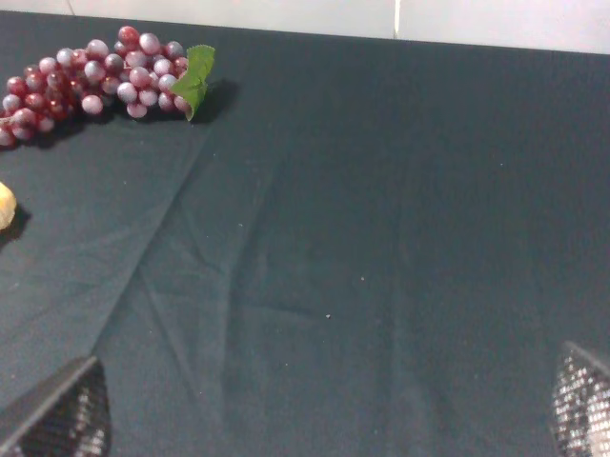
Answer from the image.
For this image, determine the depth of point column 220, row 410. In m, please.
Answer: 0.382
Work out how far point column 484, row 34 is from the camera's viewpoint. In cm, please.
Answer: 63.7
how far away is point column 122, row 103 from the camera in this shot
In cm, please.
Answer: 61.4
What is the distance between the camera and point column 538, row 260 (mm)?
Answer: 445
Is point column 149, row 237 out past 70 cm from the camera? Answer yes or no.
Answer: No
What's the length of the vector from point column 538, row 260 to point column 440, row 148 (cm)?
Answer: 14.5
